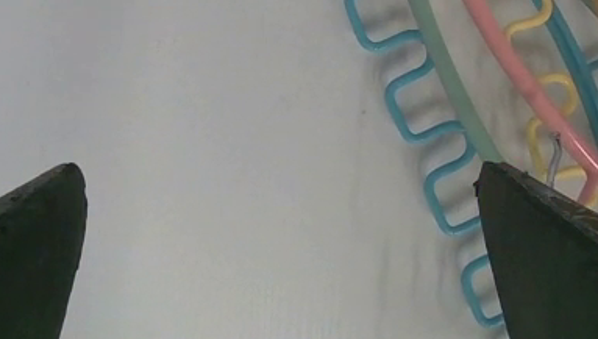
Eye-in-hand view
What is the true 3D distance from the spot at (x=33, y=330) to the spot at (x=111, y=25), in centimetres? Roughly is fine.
~19 centimetres
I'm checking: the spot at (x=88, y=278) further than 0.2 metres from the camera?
yes
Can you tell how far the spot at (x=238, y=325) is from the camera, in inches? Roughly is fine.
~12 inches
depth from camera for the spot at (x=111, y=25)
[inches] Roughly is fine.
~11 inches
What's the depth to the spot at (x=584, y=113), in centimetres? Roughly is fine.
~35 centimetres
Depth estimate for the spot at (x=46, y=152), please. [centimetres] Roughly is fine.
~28 centimetres
